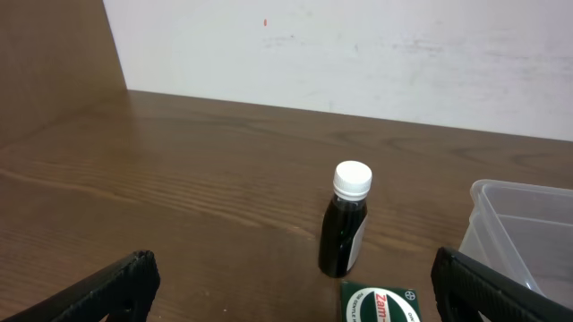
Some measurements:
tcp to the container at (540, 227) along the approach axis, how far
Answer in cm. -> 15 centimetres
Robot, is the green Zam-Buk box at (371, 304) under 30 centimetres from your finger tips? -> Yes
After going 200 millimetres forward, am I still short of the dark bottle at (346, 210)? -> No
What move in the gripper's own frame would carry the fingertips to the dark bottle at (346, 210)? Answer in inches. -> Right by 2 inches, then down by 3 inches, then forward by 5 inches
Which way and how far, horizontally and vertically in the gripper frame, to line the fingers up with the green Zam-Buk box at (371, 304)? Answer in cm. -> Right by 7 centimetres, then down by 13 centimetres
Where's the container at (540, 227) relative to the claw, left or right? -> Right
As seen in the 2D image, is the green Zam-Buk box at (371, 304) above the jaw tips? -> No
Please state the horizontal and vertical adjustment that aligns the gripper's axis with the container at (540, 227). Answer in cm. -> Right by 24 centimetres, then down by 10 centimetres
